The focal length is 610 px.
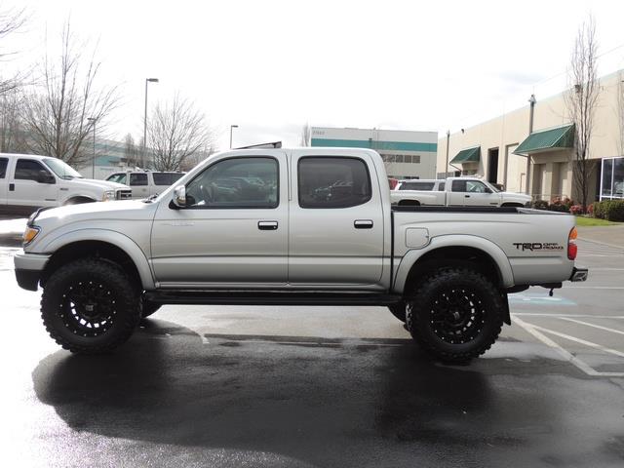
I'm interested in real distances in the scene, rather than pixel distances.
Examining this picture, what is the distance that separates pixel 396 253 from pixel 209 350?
2.21 metres

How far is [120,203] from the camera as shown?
251 inches

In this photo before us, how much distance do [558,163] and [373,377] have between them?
107 ft

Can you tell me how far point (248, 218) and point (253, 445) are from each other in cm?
242

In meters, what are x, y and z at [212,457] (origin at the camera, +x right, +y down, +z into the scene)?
(-0.63, 1.41, 3.81)

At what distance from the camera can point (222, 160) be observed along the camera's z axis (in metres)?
6.07

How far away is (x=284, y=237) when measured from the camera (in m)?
5.84

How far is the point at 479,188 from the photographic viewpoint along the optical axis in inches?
1016

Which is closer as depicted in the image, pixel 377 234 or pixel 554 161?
pixel 377 234

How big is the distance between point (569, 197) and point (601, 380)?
97.2ft

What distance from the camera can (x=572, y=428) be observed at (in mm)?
4406

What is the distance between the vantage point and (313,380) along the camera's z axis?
544 cm

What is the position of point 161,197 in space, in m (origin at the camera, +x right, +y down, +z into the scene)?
(-1.50, -0.36, 6.02)

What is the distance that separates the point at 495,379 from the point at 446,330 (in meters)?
0.69

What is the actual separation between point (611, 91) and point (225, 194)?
91.7 feet

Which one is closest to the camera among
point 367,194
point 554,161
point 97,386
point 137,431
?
point 137,431

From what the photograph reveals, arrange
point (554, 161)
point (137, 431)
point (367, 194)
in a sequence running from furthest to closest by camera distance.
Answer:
point (554, 161) > point (367, 194) > point (137, 431)

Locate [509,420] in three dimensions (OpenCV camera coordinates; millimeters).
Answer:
(1483, 1403, 4547)

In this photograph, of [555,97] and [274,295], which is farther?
[555,97]

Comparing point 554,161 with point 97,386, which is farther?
point 554,161

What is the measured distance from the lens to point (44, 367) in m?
5.61

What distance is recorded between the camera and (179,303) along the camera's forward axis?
19.2 feet

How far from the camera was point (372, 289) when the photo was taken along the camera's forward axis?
5945mm
